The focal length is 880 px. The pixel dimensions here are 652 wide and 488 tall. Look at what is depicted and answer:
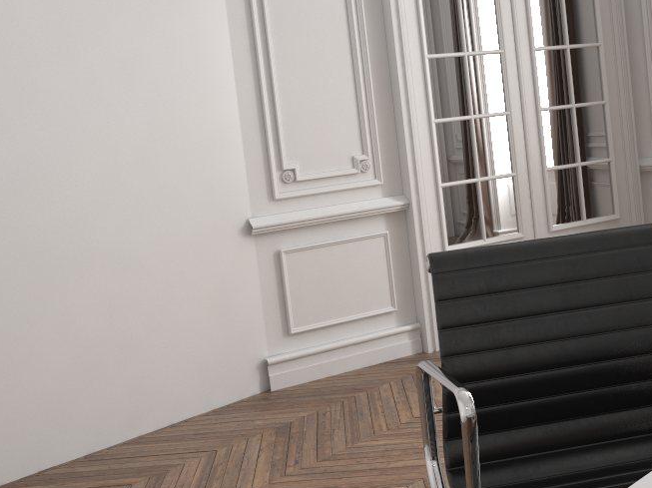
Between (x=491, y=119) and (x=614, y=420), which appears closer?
(x=614, y=420)

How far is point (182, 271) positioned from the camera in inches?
154

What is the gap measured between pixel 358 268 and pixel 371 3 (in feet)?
4.37

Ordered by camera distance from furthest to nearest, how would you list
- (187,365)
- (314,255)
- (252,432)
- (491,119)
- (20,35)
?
(491,119) > (314,255) > (187,365) > (252,432) > (20,35)

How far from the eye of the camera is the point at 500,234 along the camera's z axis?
4.71 metres

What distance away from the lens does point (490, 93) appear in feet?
15.2

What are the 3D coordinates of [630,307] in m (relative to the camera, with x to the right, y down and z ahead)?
(0.58, 0.12, 1.65)

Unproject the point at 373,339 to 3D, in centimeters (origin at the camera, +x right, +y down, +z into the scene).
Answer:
(24, 47, 443)

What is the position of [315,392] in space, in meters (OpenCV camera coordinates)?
(-0.05, 0.68, 4.10)

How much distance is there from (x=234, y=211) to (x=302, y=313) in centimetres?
61

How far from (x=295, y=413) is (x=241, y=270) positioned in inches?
28.1

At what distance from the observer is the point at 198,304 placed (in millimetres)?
3979

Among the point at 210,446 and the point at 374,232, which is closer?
the point at 210,446

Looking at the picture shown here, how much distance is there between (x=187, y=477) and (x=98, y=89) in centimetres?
158

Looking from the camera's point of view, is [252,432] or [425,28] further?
[425,28]

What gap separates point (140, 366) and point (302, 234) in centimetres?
99

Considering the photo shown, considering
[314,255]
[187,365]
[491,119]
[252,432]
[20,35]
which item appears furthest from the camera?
[491,119]

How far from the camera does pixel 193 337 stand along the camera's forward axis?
397cm

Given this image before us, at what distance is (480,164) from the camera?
15.2 feet

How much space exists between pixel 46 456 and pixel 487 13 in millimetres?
2999

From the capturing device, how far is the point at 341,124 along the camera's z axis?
170 inches

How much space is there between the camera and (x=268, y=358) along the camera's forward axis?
421 cm

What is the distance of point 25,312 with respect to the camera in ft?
11.4
